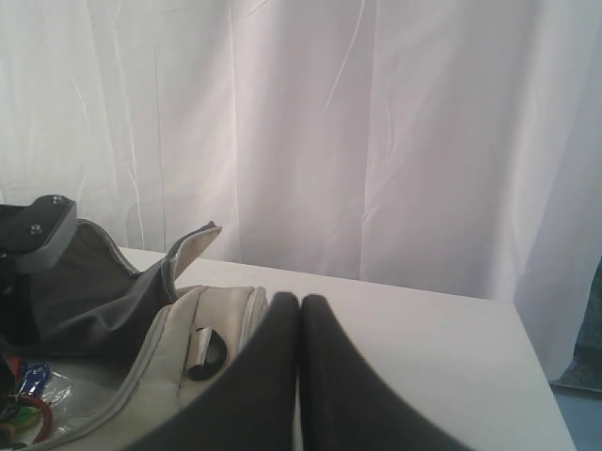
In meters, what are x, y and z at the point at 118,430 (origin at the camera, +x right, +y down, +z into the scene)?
(-0.123, 0.151, 0.316)

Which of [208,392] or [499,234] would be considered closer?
[208,392]

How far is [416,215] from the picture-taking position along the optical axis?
32.85 inches

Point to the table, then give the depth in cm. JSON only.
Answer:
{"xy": [422, 347], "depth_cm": 66.7}

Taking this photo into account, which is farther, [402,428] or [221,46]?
[221,46]

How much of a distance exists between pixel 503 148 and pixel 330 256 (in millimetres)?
358

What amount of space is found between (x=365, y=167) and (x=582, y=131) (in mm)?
341

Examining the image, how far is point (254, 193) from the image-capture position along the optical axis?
86.2 centimetres

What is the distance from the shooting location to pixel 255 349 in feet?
0.286

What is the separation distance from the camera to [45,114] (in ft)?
2.880

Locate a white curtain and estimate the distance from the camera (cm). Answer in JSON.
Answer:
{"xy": [377, 121], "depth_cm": 78.0}

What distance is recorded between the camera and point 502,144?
76.3 centimetres

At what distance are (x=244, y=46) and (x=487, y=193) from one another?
1.574ft

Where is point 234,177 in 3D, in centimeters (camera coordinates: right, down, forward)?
(-12.1, -5.5, 85.7)

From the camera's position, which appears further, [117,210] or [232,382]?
[117,210]

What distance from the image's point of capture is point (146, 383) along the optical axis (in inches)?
14.05

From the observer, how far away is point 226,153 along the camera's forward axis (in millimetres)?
842

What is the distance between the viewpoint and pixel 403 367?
0.627 m

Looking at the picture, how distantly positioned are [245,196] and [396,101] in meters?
0.319
